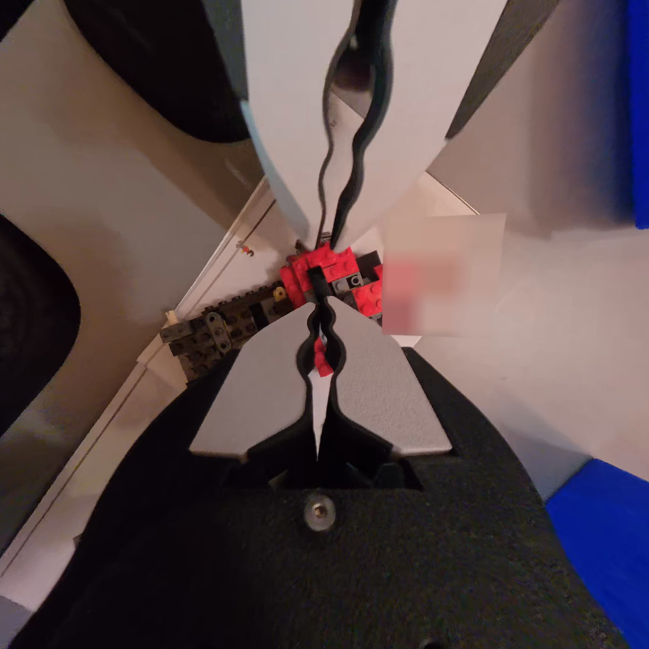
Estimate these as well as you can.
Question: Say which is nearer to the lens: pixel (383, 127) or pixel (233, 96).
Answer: Pixel (383, 127)

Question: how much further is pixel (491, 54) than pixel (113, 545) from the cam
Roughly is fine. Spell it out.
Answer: Two centimetres

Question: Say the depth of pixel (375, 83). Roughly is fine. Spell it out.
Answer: Nine centimetres

